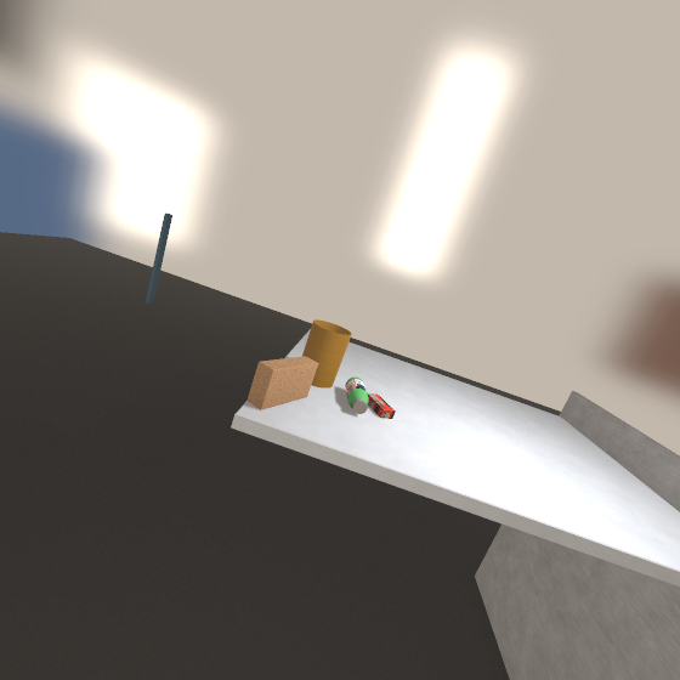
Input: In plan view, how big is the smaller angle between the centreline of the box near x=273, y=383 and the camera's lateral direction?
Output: 58°
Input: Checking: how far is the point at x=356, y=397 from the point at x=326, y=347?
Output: 13.5 centimetres
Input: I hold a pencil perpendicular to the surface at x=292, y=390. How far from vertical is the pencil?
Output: 90°
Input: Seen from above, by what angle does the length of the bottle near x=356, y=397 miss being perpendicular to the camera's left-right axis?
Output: 8°
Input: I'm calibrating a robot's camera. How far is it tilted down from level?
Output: 13°
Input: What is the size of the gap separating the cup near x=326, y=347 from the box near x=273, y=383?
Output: 6.1 centimetres
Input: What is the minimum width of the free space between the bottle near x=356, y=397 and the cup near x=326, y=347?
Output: 2.9 centimetres
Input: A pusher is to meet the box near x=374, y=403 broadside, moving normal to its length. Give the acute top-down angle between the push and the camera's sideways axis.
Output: 30°
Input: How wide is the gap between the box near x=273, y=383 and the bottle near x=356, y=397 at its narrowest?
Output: 8.8 centimetres
